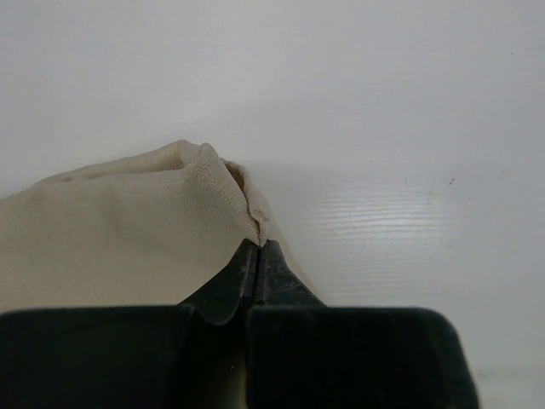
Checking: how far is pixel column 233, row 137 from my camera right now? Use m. Close to 0.253 m.
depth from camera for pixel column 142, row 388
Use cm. I'd estimate 3.0 cm.
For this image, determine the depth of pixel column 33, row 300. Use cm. About 23.6 cm from the camera.
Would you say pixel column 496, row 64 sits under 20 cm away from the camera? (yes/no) No
